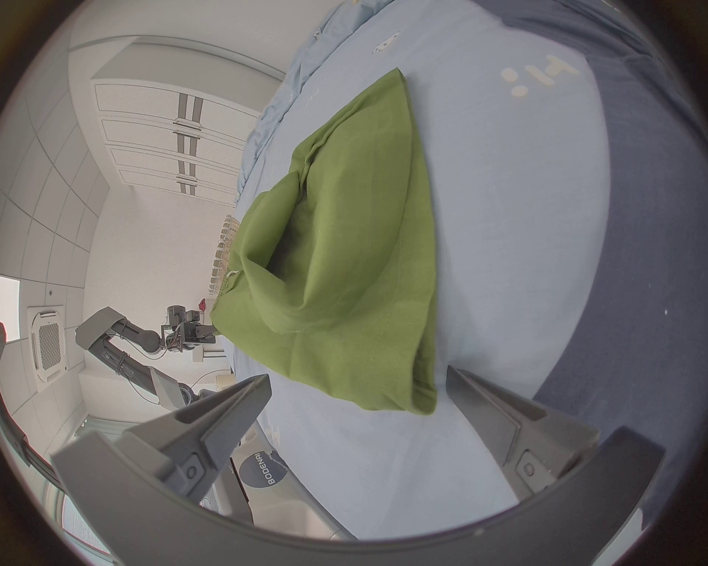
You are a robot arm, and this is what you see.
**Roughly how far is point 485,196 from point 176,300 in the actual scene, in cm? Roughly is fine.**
358

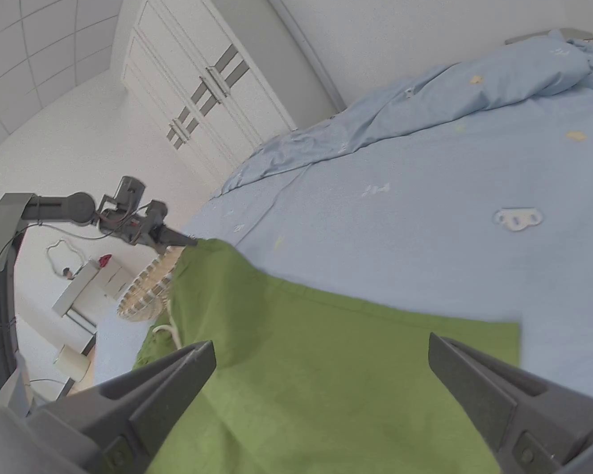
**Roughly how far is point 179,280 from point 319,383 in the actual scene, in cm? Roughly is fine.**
29

